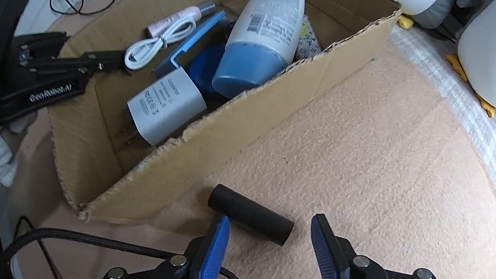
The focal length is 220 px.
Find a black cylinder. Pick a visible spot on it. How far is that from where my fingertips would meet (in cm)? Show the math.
Where the fingertips would meet: pixel (270, 222), depth ≈ 12.9 cm
Black cylinder: pixel (250, 214), depth ≈ 12.3 cm
Ahead = object depth - fingertip depth = 12.3 - 12.9 = -0.6 cm
Right of the fingertips ≈ -1.1 cm
Down from the fingertips ≈ -0.6 cm
Distance = √(ahead² + right² + down²) = √((-0.6)² + (-1.1)² + (-0.6)²) = 1.4 cm
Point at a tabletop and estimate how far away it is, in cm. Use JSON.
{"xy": [392, 186], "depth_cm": 14.3}
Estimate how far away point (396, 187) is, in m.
0.143
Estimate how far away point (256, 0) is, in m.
0.135
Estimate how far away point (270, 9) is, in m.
0.130
